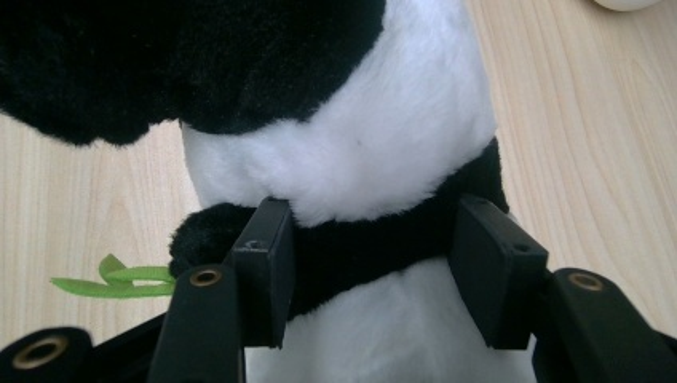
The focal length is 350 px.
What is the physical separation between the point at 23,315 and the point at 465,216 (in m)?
0.22

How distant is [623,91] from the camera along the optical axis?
0.24m

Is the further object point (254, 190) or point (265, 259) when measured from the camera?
point (254, 190)

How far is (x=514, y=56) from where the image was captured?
238mm

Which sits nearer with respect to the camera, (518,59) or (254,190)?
(254,190)

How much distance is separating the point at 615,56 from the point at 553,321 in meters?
0.27

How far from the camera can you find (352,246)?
8.8 centimetres

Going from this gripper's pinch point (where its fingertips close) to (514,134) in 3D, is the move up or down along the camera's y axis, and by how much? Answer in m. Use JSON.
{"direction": "up", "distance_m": 0.043}

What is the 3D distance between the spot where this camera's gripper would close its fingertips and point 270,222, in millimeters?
42

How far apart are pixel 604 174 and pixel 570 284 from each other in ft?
0.68

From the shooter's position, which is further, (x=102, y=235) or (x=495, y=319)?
(x=102, y=235)

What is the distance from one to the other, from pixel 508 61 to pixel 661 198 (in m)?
0.13

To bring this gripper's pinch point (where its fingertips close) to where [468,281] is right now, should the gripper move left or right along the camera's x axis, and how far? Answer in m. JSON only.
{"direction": "right", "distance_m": 0.023}

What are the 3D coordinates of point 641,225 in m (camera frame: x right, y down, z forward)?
(0.193, 0.022, 0.219)

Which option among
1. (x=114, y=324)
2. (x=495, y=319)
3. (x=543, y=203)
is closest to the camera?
(x=495, y=319)

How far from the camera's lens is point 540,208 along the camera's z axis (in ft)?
0.71

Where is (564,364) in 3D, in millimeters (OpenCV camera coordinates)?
(40, 30, 60)

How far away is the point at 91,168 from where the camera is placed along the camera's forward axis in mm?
194

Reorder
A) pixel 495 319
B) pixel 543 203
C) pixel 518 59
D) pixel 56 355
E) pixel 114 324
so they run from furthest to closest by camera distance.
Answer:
pixel 518 59 → pixel 543 203 → pixel 114 324 → pixel 495 319 → pixel 56 355

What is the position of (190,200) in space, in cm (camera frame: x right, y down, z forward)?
(-8.3, 0.5, 19.6)

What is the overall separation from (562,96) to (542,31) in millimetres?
51

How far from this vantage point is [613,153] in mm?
229

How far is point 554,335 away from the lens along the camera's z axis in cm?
6.3

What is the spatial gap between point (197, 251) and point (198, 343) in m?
0.04

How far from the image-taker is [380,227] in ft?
0.29

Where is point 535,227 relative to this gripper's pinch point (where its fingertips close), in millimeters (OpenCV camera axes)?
(113, 16, 100)

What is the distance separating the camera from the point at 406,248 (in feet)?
0.30
